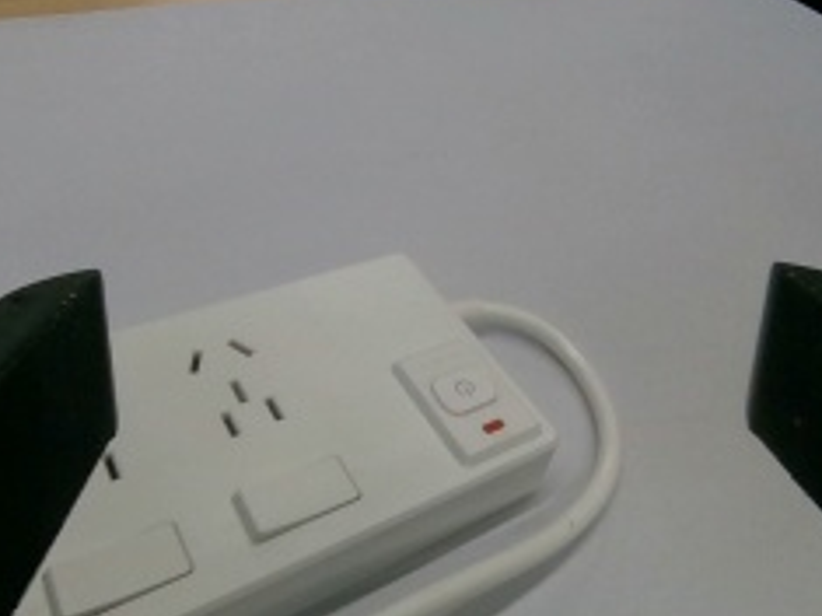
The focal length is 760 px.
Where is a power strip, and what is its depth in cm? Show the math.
Position in the image: (330, 432)
Edges: (165, 322), (297, 612)
Span in pixels = √((297 − 165)² + (612 − 322)²) = 319 px
Physical span ≈ 8.7 cm
Distance from the camera = focal length × physical span ÷ span in pixels = 760 × 8.7 ÷ 319 = 20.7 cm
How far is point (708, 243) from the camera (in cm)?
33.4
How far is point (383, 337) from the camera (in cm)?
23.1
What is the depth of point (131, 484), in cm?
18.4
